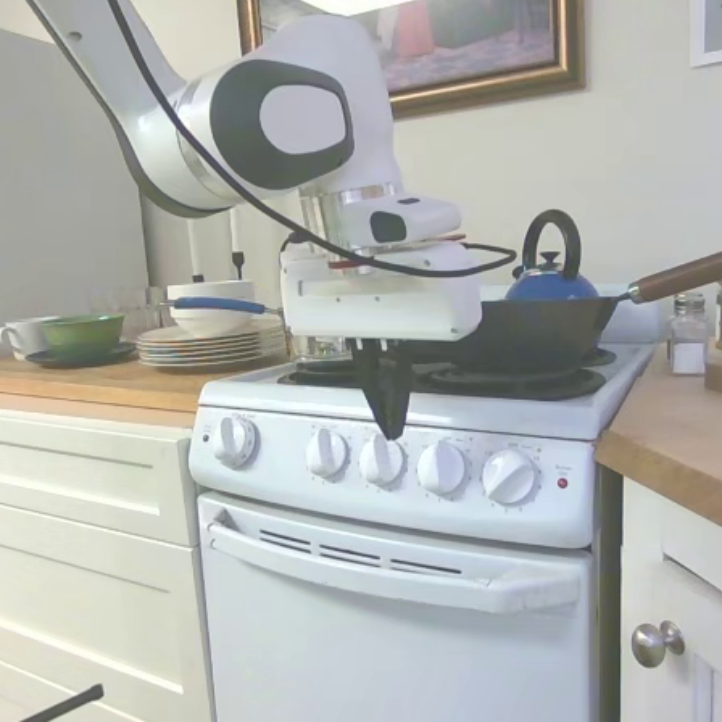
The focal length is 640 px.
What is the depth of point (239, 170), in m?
0.419
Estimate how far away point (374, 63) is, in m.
0.490
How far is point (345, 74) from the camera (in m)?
0.471
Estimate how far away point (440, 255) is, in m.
0.480
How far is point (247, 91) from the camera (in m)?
0.408
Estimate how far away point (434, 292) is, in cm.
48.6
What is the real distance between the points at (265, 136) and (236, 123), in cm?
1.9
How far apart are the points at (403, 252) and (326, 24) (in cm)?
17.4
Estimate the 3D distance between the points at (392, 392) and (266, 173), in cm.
22.2
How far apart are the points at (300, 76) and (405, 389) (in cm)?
27.4
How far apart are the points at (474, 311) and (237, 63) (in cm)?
24.4
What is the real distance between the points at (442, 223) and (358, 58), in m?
0.137
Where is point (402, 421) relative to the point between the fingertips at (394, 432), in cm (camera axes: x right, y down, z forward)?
0.7, -1.1, -0.7
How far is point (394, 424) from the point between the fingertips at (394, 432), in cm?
1.9
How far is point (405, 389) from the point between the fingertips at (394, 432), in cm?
4.4
